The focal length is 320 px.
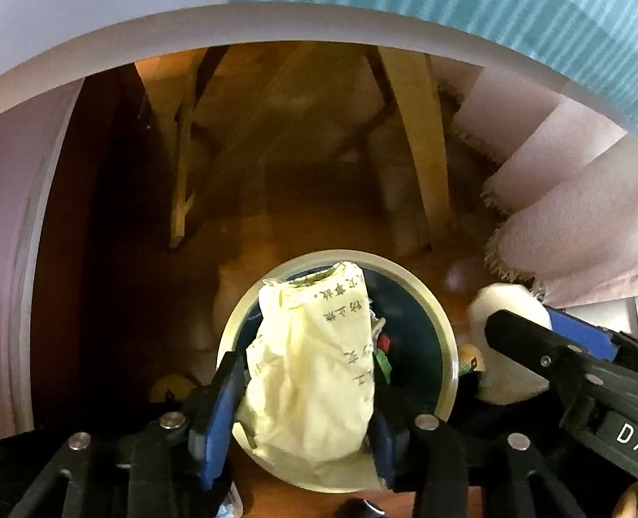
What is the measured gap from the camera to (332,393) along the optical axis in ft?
0.274

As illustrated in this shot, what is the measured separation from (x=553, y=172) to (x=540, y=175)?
32mm

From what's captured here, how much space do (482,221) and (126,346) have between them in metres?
0.774

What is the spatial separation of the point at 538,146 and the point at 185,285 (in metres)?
0.671

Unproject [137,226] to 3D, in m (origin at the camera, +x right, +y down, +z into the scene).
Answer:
(-0.346, -0.067, 0.536)

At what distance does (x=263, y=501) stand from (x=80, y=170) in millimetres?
612

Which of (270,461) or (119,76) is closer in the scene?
(270,461)

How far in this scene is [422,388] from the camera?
1.096ft

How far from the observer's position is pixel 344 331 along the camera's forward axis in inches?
3.50

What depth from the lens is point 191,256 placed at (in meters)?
0.541

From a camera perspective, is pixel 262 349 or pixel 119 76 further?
pixel 119 76

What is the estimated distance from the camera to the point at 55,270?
0.959ft

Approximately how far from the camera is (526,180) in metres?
0.497

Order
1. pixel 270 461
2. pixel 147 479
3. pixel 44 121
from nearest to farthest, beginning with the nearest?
pixel 147 479, pixel 270 461, pixel 44 121

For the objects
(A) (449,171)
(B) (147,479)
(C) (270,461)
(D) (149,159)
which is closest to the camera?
(B) (147,479)

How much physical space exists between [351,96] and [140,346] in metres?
0.739

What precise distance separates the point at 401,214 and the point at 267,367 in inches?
23.52

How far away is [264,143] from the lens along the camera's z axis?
0.292 m

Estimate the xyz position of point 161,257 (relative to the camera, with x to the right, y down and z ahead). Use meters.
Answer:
(-0.285, -0.006, 0.530)

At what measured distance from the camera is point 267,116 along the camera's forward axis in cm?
25.8

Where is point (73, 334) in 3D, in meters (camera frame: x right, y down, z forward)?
(-0.326, 0.096, 0.321)

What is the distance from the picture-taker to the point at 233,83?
27.54 inches

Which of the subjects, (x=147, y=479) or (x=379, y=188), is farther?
(x=379, y=188)
